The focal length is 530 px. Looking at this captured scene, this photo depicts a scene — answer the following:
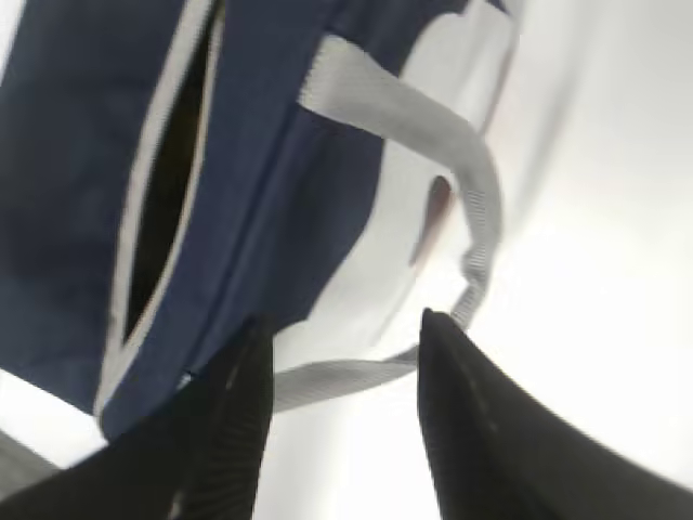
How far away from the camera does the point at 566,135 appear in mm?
321

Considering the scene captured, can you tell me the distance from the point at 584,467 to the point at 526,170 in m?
0.29

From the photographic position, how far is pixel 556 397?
1.082ft

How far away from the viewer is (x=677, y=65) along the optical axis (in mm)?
296

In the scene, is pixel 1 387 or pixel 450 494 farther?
pixel 1 387

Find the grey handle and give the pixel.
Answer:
(433, 120)

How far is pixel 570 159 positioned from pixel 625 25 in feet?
0.26

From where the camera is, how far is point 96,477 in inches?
2.50

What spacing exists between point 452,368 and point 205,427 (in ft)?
0.14

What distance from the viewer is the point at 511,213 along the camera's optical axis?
1.100 feet

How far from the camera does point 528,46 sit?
326 mm

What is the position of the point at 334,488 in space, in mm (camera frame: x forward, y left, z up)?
(395, 11, -183)

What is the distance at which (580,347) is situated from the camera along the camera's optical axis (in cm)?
32.2

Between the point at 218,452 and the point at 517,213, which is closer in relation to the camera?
the point at 218,452

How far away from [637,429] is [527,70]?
8.76 inches

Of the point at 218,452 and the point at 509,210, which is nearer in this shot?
the point at 218,452

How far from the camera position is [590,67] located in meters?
0.31

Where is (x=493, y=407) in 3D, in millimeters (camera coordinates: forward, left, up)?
(81, -22, -25)
